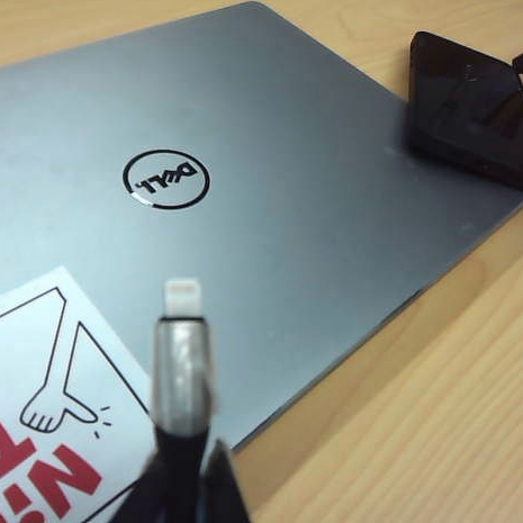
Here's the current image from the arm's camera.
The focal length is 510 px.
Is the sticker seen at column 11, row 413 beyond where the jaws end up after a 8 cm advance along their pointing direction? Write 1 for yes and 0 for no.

0

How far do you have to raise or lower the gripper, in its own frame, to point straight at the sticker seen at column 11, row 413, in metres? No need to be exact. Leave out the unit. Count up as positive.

-0.04

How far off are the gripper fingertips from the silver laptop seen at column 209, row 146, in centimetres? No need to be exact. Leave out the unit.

19

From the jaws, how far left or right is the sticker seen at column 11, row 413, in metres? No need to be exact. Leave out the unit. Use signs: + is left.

0.06

